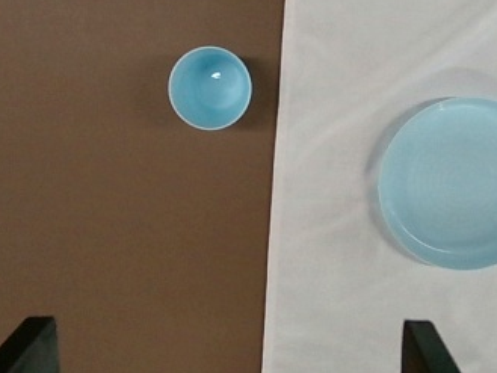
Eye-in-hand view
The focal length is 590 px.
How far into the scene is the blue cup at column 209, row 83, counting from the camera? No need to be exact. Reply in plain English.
The z-distance from the camera to the blue cup at column 209, row 83 is 24 in.
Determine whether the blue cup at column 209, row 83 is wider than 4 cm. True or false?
True.
